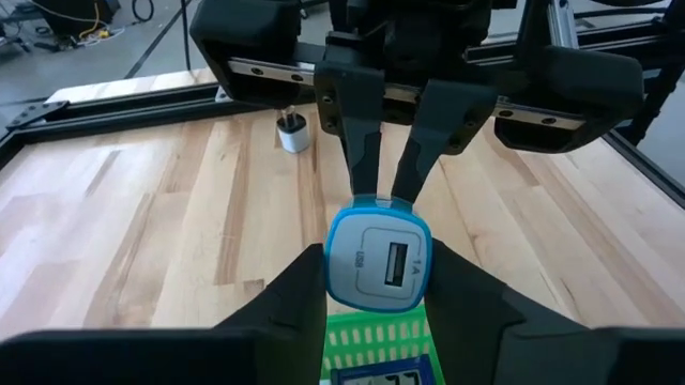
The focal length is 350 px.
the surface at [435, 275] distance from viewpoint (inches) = 3.6
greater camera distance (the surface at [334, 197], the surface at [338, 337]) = surface at [334, 197]
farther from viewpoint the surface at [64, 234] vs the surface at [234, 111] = surface at [234, 111]
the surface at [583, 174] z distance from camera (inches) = 13.2
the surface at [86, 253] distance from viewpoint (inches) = 12.8
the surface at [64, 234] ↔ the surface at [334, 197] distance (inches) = 10.8
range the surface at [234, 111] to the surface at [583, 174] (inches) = 16.7
